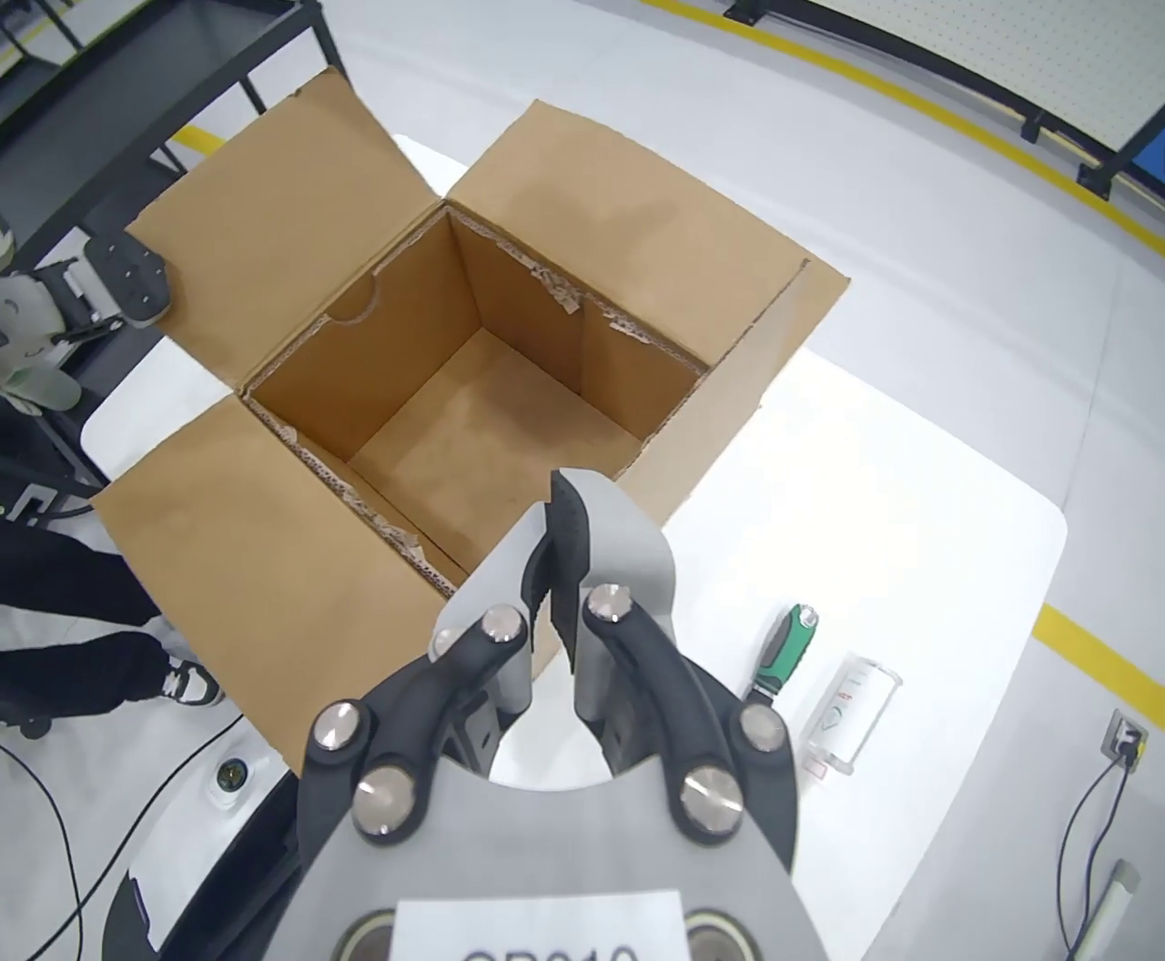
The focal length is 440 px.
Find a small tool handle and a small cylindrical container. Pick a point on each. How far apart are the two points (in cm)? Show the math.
Small tool handle: at (786, 641), depth ≈ 38.3 cm
Small cylindrical container: at (849, 713), depth ≈ 35.9 cm
Gap across the image ≈ 6.9 cm
Depth gap = 38.3 − 35.9 = 2.4 cm
Distance = √(gap across the image² + depth gap²) = √(6.9² + 2.4²) = 7.3 cm
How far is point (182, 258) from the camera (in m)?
0.300
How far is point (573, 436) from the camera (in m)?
0.457
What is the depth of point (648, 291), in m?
0.320
